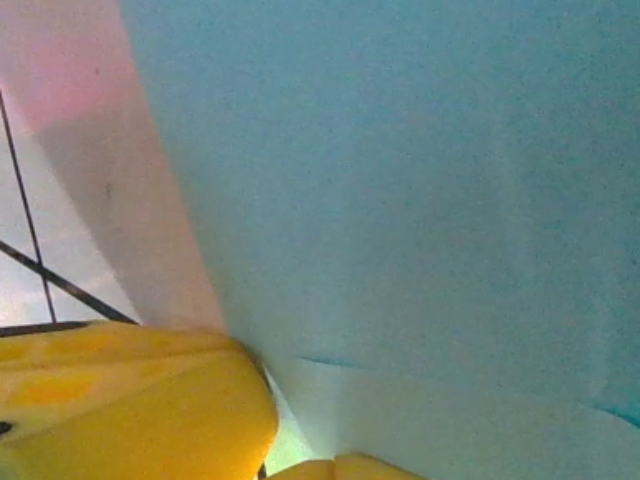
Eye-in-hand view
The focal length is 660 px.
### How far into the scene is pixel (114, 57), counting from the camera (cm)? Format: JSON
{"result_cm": 11.3}

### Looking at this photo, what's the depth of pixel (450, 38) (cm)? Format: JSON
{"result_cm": 6.1}

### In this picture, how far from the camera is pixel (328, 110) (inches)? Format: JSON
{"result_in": 3.0}

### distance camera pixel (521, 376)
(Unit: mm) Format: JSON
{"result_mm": 65}

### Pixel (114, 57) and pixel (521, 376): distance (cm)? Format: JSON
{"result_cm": 8.6}

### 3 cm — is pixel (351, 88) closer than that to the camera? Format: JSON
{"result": false}

